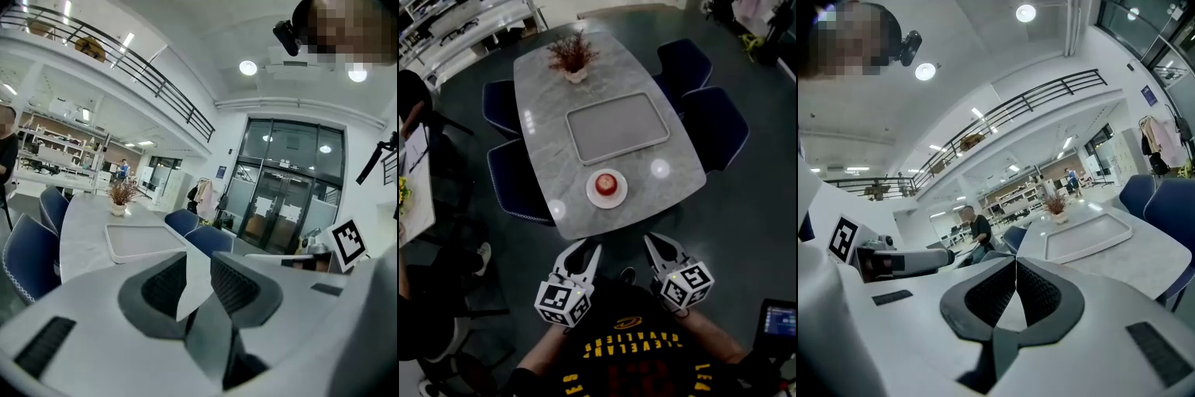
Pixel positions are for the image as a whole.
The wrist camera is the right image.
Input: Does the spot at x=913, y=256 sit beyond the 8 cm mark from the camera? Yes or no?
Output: Yes.
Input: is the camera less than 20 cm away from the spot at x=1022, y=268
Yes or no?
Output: Yes.
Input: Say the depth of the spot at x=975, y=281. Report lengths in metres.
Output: Roughly 0.069 m.
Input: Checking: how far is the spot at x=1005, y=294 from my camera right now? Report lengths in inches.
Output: Roughly 3.4 in.
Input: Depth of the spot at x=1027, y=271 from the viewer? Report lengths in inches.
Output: Roughly 3.2 in.
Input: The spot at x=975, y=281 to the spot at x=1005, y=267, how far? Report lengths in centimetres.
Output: Roughly 3.0 cm.
